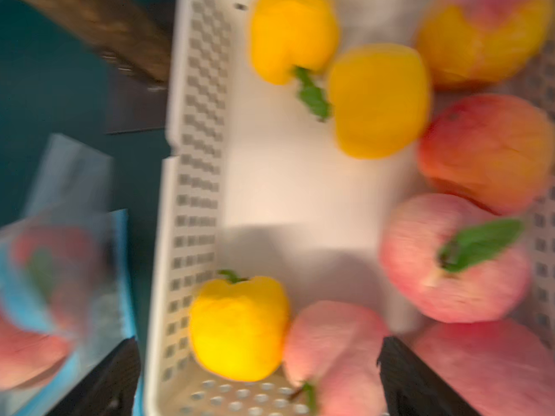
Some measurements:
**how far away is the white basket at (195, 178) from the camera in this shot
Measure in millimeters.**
It's roughly 227 millimeters from the lens.

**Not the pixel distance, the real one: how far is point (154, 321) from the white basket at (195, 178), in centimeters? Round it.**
Approximately 11 centimeters.

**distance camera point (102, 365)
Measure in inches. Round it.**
The camera is 3 inches from point (102, 365).

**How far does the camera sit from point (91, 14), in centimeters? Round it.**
Roughly 21 centimeters from the viewpoint.

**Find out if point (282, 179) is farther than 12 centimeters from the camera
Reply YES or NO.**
YES

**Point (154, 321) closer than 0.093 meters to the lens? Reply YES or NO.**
NO

